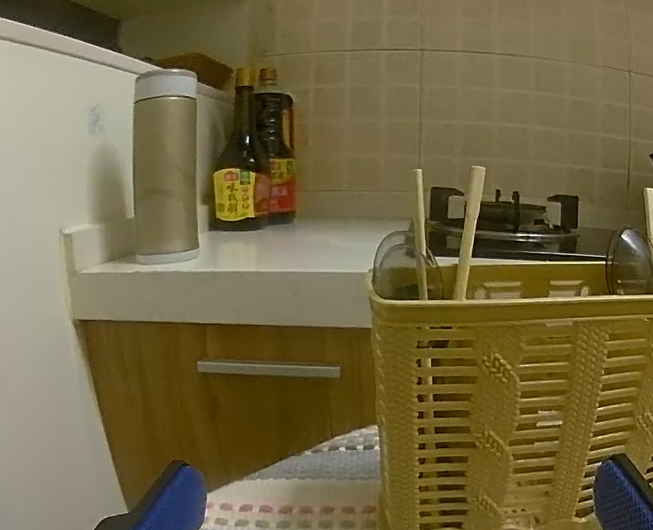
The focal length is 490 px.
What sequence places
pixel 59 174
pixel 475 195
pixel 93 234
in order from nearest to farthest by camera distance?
pixel 475 195 → pixel 59 174 → pixel 93 234

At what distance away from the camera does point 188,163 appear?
489mm

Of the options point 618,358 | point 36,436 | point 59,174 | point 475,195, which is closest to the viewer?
point 618,358

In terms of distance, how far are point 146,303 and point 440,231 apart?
1.314 ft

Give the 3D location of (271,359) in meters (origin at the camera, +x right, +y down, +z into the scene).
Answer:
(-0.052, 0.086, 0.445)

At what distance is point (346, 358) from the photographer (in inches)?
16.87

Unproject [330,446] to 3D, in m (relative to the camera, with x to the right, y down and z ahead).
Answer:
(0.001, 0.131, 0.339)

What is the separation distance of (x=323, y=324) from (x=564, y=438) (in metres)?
0.253

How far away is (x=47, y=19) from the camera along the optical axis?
75.4 centimetres

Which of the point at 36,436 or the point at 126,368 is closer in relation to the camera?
the point at 36,436

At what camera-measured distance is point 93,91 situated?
491 mm

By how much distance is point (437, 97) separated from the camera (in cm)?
92.1

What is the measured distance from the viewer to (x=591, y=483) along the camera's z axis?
20.0 centimetres

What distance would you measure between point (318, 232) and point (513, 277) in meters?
0.494

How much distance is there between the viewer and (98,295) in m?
0.462

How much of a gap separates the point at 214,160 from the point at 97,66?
35.8 centimetres

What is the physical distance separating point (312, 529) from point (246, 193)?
58.0 cm

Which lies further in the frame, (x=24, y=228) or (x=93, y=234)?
(x=93, y=234)

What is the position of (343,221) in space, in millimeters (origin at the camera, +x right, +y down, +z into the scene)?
(30, -80, 893)

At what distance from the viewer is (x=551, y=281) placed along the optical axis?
0.252 meters

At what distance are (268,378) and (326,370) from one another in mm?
61

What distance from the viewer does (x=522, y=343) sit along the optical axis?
0.610 ft

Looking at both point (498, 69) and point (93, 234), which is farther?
point (498, 69)
